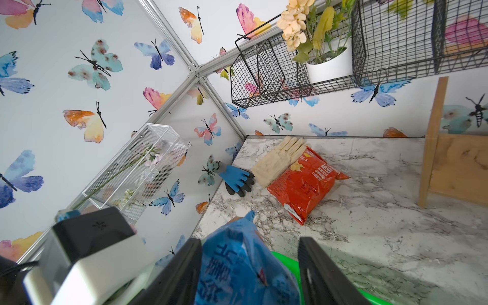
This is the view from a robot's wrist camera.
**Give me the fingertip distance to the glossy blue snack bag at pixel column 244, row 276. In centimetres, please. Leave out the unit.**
1.2

